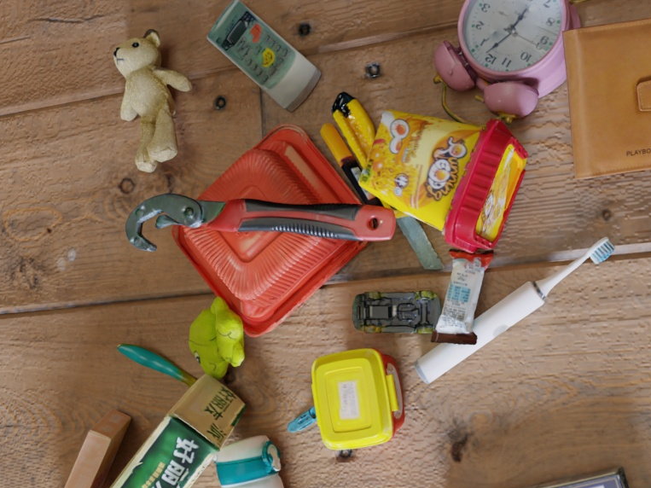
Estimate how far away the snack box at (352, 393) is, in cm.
76.2
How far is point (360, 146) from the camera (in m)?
0.788
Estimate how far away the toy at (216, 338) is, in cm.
82.4
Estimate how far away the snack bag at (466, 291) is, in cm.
74.9
